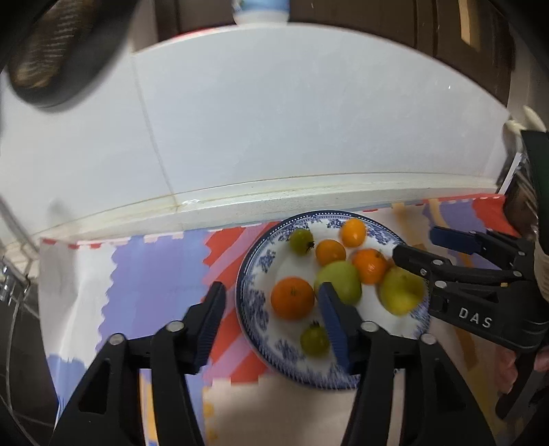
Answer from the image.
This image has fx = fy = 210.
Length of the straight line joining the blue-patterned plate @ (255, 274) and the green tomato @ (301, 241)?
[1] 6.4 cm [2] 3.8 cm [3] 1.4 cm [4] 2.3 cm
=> 1
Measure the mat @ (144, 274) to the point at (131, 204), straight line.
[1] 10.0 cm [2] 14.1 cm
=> 1
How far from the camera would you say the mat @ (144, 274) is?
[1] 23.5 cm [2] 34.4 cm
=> 1
